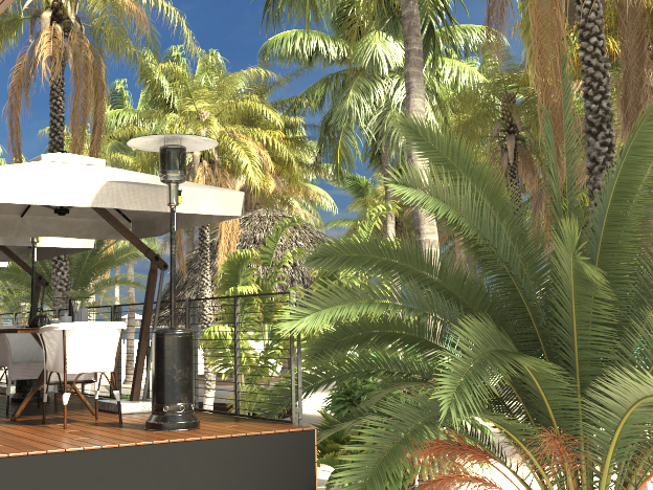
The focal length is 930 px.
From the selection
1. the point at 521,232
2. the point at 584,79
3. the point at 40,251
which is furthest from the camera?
the point at 40,251

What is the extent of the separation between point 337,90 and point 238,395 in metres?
28.1

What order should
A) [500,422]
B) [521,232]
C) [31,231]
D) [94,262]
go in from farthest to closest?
[94,262] → [31,231] → [521,232] → [500,422]

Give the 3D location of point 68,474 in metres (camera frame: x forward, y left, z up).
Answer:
(5.75, 1.59, -1.41)

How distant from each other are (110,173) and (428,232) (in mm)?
8093

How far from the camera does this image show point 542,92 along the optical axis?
31.7ft

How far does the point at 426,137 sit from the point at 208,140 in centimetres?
212

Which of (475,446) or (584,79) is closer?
(475,446)

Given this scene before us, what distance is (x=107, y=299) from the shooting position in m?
25.1

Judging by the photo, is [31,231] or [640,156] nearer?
[640,156]

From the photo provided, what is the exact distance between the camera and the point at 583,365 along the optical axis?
7343 mm

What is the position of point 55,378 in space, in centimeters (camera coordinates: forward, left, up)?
(745, 218, -107)

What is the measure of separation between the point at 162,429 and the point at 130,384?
42.3 metres

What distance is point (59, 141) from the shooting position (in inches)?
844

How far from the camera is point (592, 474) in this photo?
7.77 m

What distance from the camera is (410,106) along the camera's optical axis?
1543 centimetres

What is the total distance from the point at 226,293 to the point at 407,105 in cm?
449

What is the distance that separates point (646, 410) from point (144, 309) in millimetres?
4357

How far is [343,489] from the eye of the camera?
619cm

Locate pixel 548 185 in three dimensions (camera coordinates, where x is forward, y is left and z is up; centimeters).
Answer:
(877, -207, 56)

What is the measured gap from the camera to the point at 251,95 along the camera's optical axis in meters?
31.4

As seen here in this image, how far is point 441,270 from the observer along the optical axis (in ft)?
27.3

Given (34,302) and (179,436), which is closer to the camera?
(179,436)
